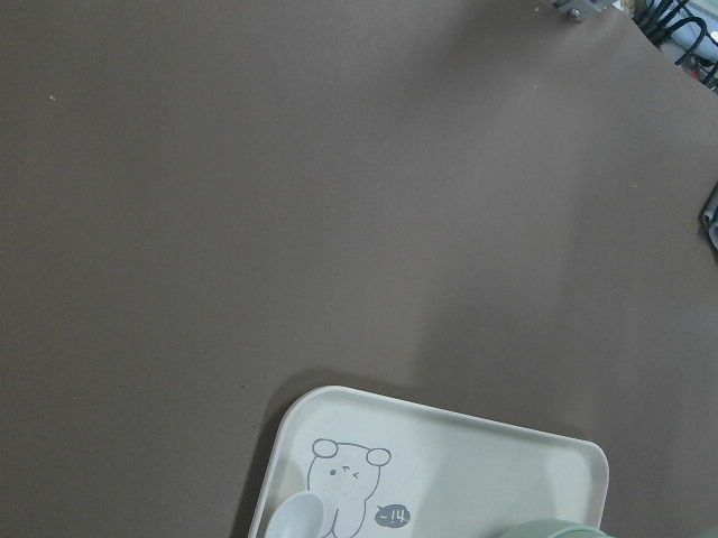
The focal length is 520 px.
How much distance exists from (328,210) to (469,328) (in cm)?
14.2

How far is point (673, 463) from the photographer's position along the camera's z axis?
511 mm

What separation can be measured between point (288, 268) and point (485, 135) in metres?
0.188

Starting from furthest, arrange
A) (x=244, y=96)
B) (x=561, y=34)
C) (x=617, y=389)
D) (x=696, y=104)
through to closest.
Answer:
(x=696, y=104) → (x=617, y=389) → (x=561, y=34) → (x=244, y=96)

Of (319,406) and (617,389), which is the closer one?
(319,406)

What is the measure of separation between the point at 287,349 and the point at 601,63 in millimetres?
373

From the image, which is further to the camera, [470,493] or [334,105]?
[470,493]

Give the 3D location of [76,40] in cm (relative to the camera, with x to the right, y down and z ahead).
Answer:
(-14.6, -12.0, 26.9)

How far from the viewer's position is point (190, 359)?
0.972 feet

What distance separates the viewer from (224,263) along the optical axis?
305 mm

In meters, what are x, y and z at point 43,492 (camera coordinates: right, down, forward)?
(-0.160, 0.112, 0.263)

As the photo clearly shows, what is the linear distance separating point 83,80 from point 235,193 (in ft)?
0.314

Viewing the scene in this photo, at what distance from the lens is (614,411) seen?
0.468 metres

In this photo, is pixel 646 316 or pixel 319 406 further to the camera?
pixel 646 316

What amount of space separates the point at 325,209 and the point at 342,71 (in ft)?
0.300

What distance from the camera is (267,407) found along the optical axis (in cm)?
31.7

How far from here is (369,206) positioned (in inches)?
13.79

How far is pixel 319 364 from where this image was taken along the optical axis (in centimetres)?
33.3

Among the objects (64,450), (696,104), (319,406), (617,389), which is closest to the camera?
(64,450)

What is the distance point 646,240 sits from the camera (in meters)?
0.489

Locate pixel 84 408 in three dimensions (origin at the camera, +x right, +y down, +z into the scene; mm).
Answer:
(-143, 71, 272)

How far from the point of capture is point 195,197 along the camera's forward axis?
11.71 inches

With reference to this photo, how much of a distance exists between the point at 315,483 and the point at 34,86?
0.898 ft
